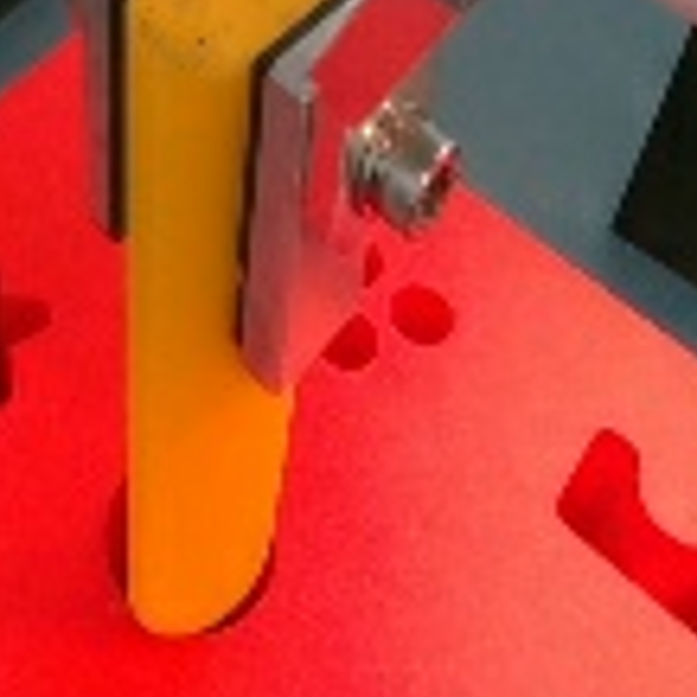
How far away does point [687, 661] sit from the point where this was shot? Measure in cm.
21.3
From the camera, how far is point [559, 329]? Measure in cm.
25.5
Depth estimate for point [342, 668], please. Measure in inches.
7.7
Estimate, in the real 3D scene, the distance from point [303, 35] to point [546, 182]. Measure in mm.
249
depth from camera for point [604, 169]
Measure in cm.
37.4
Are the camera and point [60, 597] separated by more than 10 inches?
no
